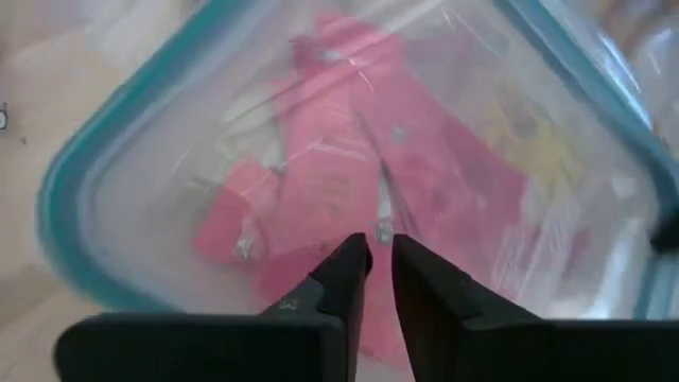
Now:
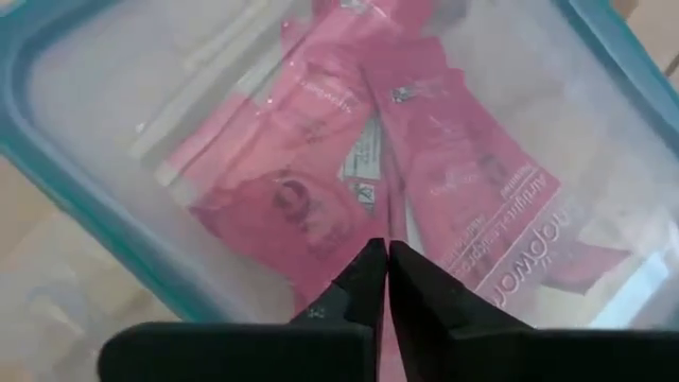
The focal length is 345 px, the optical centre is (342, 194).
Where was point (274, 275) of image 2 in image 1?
out of view
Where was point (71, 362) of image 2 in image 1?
out of view
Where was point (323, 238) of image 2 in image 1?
out of view
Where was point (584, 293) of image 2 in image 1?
out of view
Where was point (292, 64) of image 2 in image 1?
hidden
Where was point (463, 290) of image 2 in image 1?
on the gripper
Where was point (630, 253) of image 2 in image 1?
out of view
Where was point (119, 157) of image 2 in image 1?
hidden
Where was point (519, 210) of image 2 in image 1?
out of view
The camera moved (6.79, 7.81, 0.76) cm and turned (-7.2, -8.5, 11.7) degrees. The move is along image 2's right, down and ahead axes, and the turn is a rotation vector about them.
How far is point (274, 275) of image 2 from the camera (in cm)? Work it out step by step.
Match in image 1: out of view, so can't triangulate
Estimated depth: about 15.9 cm
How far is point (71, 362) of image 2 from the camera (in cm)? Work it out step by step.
Match in image 1: out of view, so can't triangulate
Estimated depth: about 14.6 cm
